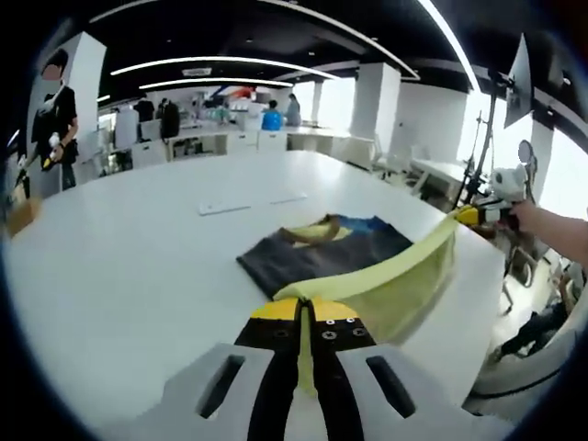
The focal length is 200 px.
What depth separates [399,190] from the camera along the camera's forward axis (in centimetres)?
71.4

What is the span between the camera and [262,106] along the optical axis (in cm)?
215.8

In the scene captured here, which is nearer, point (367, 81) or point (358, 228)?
point (358, 228)

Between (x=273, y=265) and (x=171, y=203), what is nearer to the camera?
(x=273, y=265)

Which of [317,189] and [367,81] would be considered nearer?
[317,189]

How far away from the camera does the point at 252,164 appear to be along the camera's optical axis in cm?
78.6

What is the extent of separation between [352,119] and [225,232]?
177.81 inches

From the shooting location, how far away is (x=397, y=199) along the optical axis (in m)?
0.624

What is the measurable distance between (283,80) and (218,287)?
731.5 centimetres

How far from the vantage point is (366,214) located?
49.6 cm

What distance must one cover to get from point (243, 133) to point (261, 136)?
0.241m

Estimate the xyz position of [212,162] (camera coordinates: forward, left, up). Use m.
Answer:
(0.798, 0.409, 0.255)

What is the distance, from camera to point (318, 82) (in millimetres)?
5047

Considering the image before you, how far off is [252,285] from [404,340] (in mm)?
228

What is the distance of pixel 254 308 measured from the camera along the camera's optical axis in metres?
0.230

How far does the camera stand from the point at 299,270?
0.286 metres

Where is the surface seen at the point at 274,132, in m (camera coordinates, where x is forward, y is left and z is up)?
(2.309, 0.360, 1.089)
